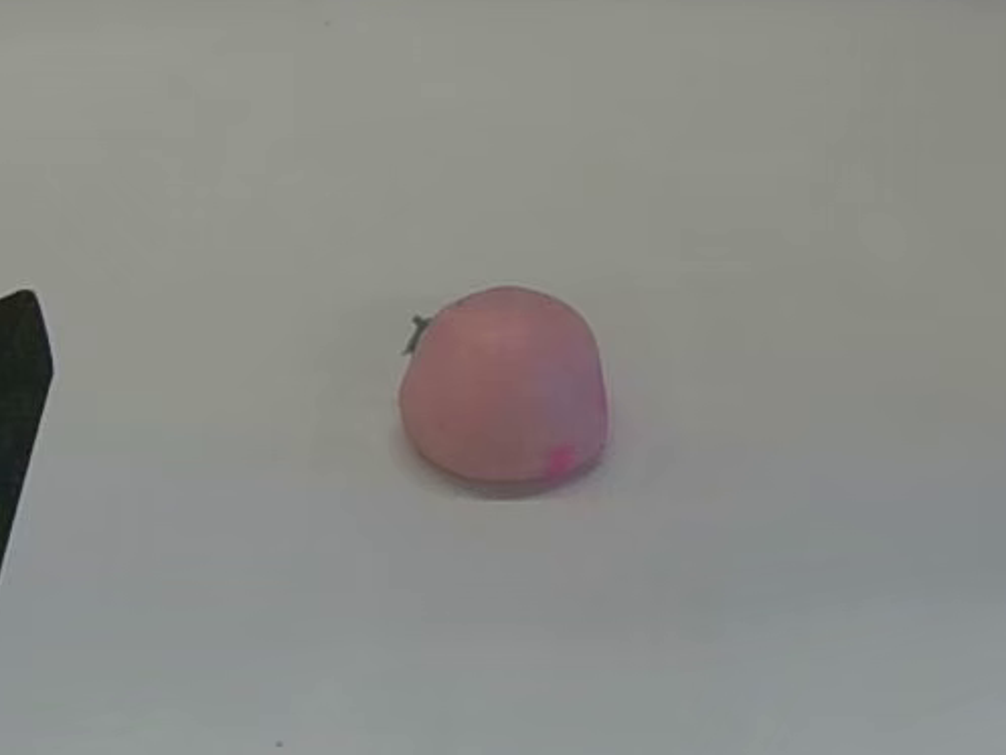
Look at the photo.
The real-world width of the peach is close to 63 millimeters.
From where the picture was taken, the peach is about 380 millimeters away.
